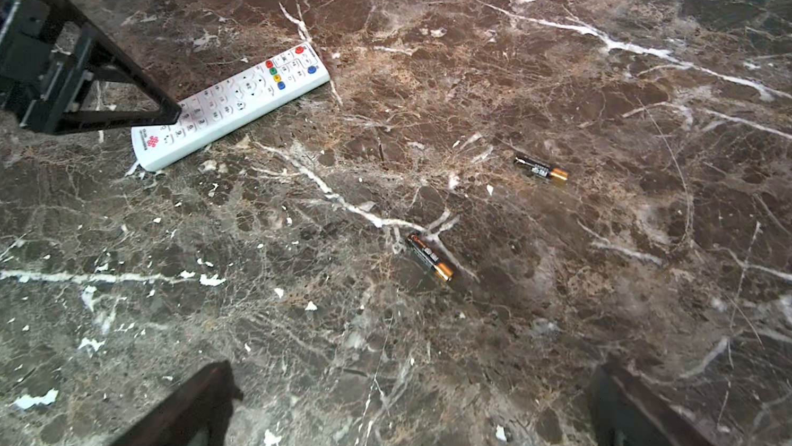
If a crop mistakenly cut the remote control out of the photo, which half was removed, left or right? left
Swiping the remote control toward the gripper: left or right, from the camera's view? right
